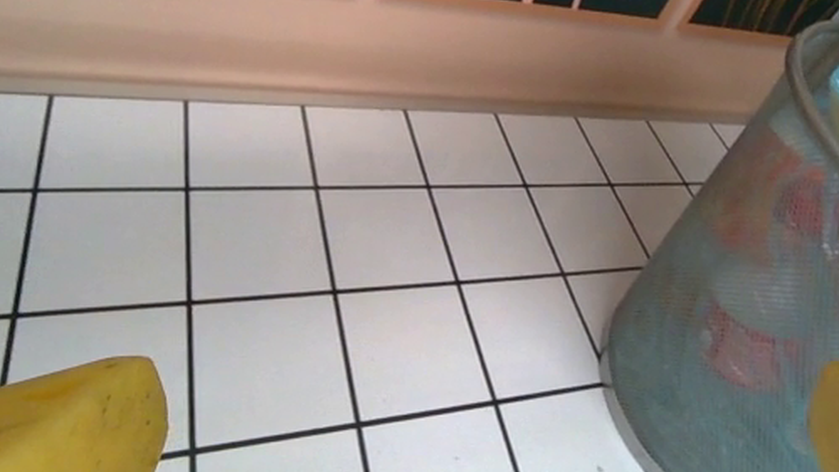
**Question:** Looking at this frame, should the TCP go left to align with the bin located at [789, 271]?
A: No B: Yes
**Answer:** A

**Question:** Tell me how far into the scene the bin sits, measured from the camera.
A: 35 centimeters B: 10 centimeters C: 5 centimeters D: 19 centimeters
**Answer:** A

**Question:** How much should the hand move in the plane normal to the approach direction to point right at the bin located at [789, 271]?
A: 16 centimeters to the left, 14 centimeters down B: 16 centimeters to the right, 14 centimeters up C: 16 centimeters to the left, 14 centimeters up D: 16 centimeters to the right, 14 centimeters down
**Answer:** D

